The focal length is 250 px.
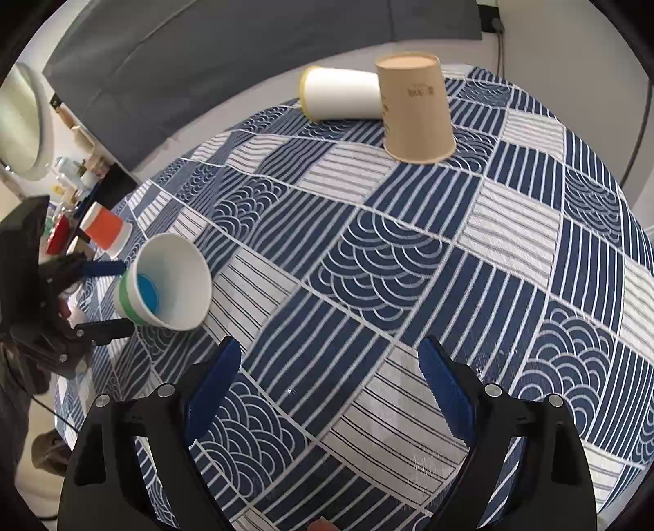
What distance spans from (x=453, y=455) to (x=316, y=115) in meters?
0.329

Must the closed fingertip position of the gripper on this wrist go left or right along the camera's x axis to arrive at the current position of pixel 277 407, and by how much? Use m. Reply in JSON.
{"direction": "left", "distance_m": 0.030}

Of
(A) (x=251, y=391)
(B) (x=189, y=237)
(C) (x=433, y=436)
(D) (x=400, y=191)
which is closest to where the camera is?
(C) (x=433, y=436)

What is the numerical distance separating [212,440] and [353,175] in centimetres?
24.1

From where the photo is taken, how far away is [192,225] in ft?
0.856

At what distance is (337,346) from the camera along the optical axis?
14.4 cm

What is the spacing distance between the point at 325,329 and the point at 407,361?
53mm

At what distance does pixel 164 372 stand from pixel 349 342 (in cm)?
16.7

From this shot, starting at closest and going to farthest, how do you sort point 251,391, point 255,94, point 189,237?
point 251,391 < point 189,237 < point 255,94

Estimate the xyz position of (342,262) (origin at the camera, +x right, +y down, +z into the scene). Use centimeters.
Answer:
(1.1, -0.6, 17.0)

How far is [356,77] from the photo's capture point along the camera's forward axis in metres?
0.202

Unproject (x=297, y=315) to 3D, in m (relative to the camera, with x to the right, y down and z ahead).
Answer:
(-0.018, 0.029, 0.162)

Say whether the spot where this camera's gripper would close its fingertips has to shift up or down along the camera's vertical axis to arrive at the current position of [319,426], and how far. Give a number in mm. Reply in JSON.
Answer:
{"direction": "down", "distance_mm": 51}

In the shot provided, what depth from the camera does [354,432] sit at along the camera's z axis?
117 mm

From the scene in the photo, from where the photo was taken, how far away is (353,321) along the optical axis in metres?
0.148

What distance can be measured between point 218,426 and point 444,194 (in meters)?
0.235

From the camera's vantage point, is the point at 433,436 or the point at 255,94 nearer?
the point at 433,436

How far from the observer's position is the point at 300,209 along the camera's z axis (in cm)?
20.9

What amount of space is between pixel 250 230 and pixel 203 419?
175 mm

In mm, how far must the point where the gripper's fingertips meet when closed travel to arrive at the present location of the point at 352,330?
22

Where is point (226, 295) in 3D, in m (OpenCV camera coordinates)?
(-0.080, 0.019, 0.192)

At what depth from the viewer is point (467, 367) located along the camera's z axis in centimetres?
8.0

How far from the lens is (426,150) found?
0.589ft

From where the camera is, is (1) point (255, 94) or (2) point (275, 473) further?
(1) point (255, 94)

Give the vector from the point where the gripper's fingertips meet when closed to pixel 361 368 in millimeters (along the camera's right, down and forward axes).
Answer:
(19, 18, 4)

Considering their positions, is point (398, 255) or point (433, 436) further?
point (398, 255)

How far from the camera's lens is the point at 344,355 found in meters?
0.140
